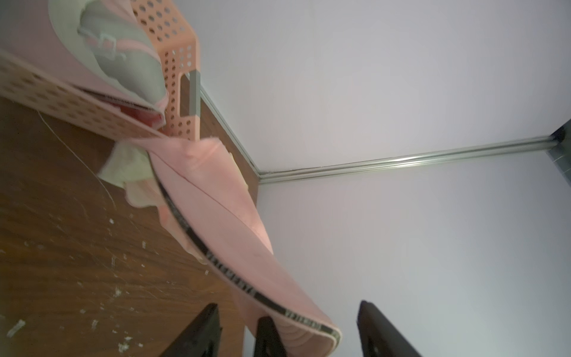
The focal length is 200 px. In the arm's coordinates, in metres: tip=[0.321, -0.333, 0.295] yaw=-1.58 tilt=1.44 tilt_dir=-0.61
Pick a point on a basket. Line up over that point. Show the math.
Basket: at (171, 27)
Spot straight below the gripper: left of the picture
Offset right in the picture: about 0.017 m
Offset up in the picture: about 0.375 m
Picture right, in the arm's axes = (cos(yaw), sin(yaw)) = (cos(-1.58), sin(-1.58)) = (-0.009, -1.000)
Picture up, in the arm's axes = (-sin(yaw), cos(yaw)) = (1.000, -0.009)
Move = offset right * picture right + offset up * picture up = 0.017 * (-0.009, -1.000) + 0.375 * (1.000, -0.009) = (0.375, -0.020) m
Goal = tip + move = (0.321, -0.333) + (0.375, -0.020) = (0.696, -0.353) m
Distance to move = sqrt(0.375^2 + (-0.020)^2) = 0.376 m
Lined up before moving (within 0.02 m)? 0.376 >= 0.02, so no
